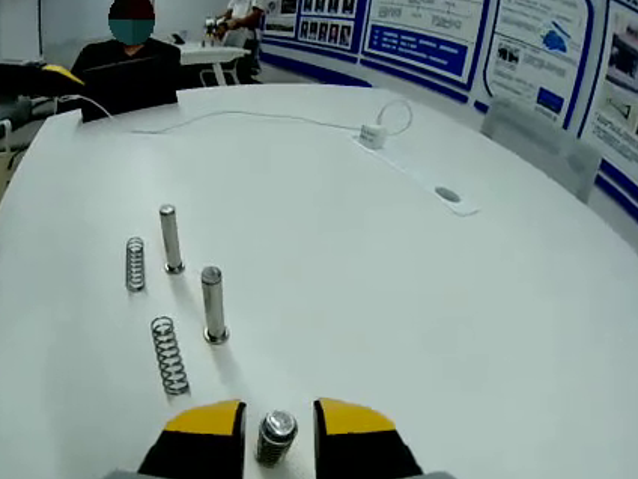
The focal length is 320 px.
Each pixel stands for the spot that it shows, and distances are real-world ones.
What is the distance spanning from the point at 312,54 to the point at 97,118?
325.1cm

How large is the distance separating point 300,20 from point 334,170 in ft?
12.075

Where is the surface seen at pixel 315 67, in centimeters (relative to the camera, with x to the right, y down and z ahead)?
(0.6, -194.3, 321.1)

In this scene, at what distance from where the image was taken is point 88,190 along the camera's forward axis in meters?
0.310

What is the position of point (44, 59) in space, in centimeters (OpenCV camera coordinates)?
(-357.5, -255.0, 253.0)

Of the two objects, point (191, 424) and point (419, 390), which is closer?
point (191, 424)

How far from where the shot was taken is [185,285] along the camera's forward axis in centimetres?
22.9

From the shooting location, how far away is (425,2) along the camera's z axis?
6.146 ft

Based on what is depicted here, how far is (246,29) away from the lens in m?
2.165

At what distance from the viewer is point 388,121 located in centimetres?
72.6

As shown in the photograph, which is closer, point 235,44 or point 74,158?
point 74,158

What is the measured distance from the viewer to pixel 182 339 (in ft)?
0.626

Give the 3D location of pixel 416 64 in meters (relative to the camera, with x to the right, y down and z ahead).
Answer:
(0.816, -1.403, 2.197)

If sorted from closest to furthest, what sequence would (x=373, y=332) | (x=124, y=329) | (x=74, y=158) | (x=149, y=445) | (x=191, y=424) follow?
1. (x=191, y=424)
2. (x=149, y=445)
3. (x=124, y=329)
4. (x=373, y=332)
5. (x=74, y=158)

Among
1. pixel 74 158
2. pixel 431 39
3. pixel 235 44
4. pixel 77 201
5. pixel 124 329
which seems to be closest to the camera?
pixel 124 329

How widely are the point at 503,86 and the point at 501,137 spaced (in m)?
1.244

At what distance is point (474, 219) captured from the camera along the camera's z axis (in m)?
0.404

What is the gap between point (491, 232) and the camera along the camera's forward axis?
0.382m

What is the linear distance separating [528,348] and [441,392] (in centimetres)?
11.6

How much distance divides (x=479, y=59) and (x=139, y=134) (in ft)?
7.246

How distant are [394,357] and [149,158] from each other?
0.395 metres

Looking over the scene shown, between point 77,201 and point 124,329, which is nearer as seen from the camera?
point 124,329

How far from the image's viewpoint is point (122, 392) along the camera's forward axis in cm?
14.9
